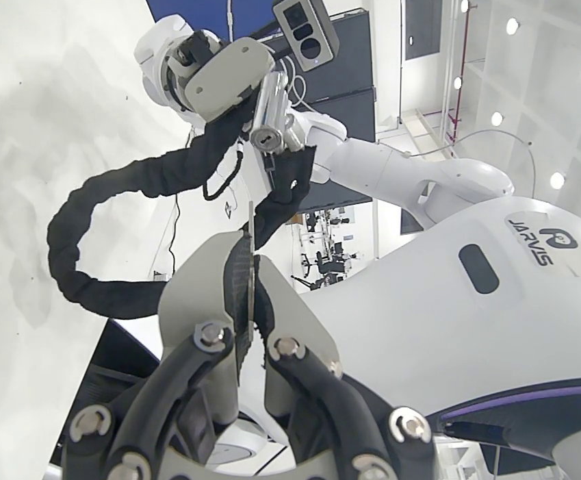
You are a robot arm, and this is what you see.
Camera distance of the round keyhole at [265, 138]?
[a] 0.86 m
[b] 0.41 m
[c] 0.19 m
[c]
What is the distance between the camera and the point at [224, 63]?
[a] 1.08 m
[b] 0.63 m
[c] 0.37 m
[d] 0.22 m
[d]
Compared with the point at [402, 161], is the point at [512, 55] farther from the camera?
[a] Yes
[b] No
[a]
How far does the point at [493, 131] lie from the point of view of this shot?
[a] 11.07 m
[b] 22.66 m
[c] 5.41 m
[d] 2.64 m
[c]
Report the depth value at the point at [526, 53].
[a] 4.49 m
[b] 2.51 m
[a]
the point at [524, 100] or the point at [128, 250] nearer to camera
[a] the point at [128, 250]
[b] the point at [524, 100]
[a]
